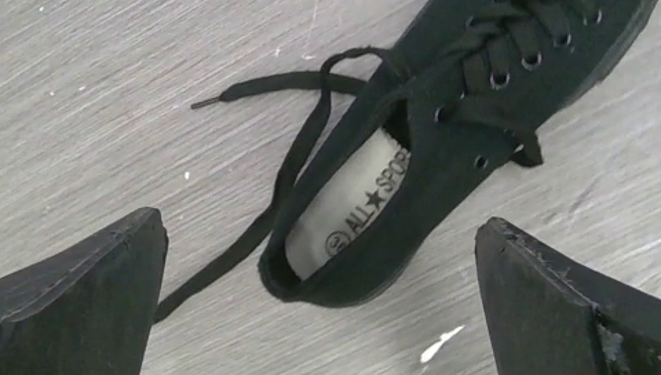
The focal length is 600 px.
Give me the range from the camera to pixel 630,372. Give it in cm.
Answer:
7cm
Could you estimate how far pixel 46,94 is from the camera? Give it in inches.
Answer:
14in
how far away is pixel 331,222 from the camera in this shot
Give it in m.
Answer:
0.27m
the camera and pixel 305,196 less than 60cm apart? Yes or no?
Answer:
yes
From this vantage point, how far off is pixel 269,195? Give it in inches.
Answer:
13in
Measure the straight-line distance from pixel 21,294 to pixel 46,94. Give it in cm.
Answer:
31cm
